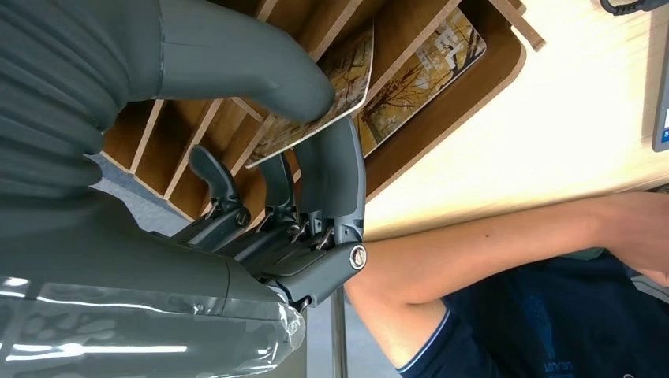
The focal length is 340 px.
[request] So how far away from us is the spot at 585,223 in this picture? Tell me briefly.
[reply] Depth: 15.7 inches.
